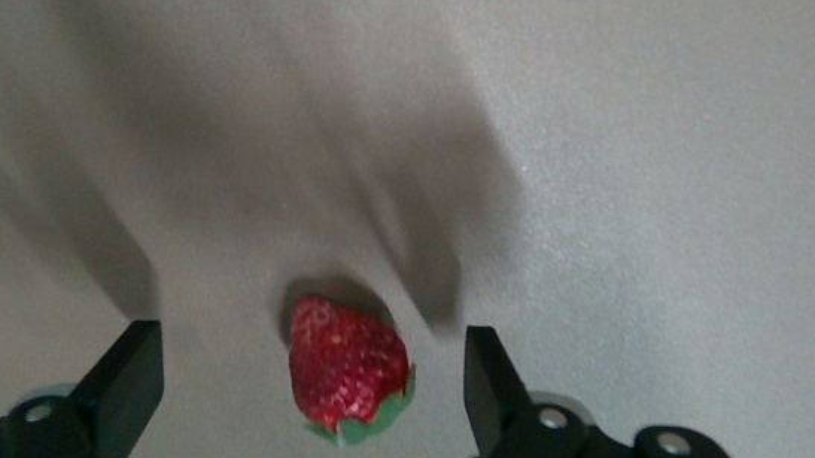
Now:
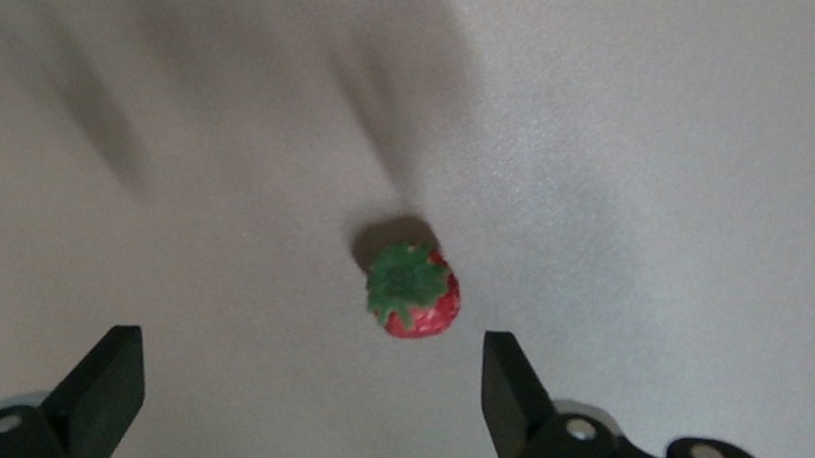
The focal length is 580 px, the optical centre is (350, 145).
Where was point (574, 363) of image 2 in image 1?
[727, 386]
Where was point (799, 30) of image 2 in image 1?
out of view
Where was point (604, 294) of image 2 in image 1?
[773, 287]
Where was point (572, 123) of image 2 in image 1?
[743, 37]
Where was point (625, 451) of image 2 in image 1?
on the gripper
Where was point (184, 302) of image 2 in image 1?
[197, 305]
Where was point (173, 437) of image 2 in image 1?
out of view
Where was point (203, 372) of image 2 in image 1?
[221, 406]
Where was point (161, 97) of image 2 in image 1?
[176, 4]
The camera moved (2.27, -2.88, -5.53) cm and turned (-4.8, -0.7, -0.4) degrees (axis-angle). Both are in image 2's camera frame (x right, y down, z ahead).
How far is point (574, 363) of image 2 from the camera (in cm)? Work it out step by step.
Same point in image 1: (727, 386)
Lens distortion: small
With the camera's turn undone = (727, 386) rotated by (4.8, 0.7, 0.4) degrees = (724, 335)
Shift in x = 724 - 574 = 150 px
Pixels from centre = 724 - 350 = 374 px
Depth = (focal length * move right - pixels from centre * move ahead) / shift = (580 * 2.27 - 374 * (-5.53)) / 150 = (1316.6 - (-2068.22)) / 150 = 3384.82 / 150 = 22.6 cm
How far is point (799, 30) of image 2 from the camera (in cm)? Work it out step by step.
Same point in image 1: out of view, so can't triangulate
Estimated depth ≈ 17.3 cm
